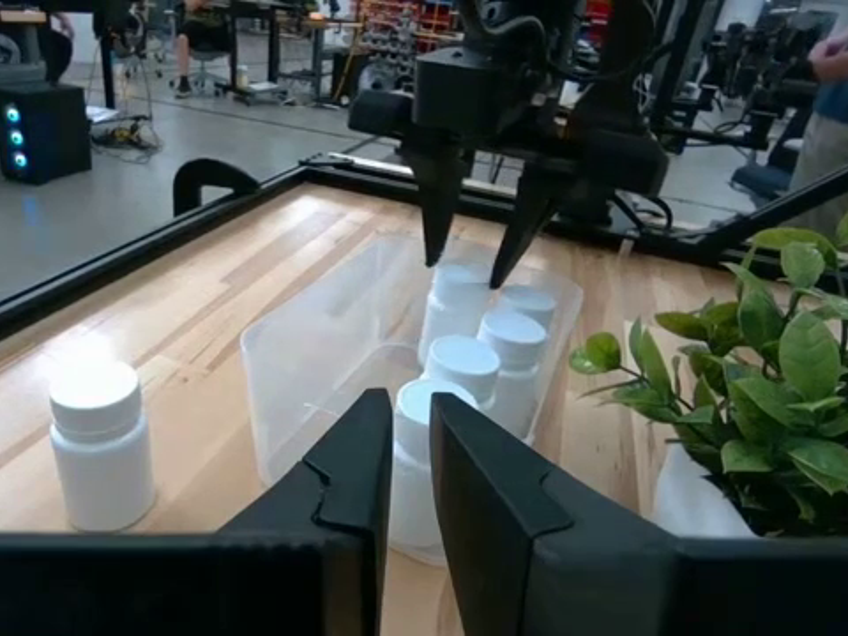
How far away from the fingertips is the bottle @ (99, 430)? approx. 17.5 centimeters
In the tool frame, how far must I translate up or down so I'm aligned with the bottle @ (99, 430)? down: 6.6 centimeters
